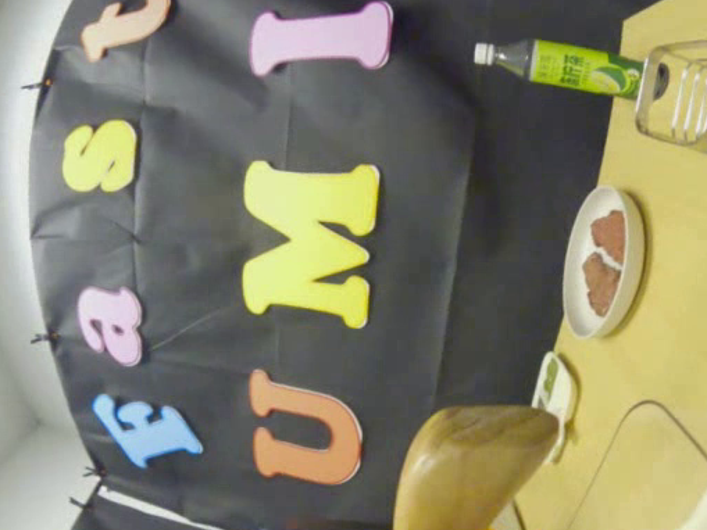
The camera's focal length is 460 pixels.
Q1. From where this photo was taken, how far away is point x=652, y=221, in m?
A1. Around 0.424m.

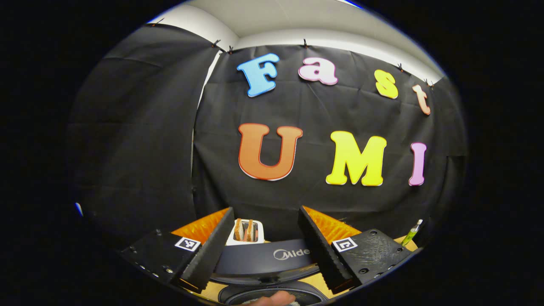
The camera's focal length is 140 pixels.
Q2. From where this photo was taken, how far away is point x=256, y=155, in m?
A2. Around 0.611m.

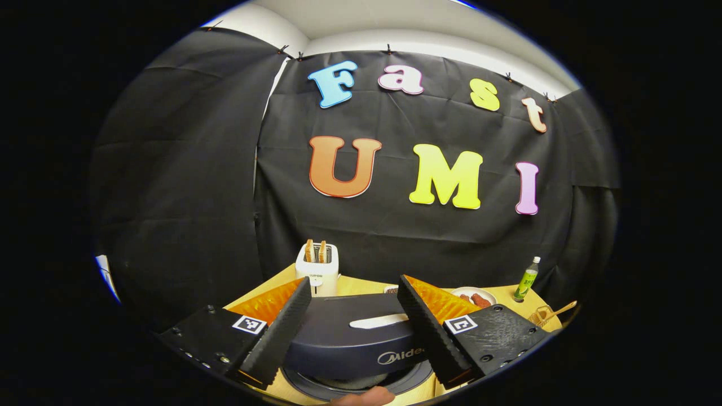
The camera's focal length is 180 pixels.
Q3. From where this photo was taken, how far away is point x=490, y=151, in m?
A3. Around 0.610m.

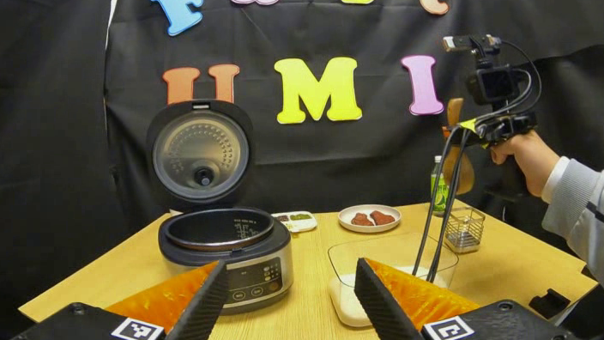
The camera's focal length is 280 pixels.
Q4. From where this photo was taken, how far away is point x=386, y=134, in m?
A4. Around 1.046m.

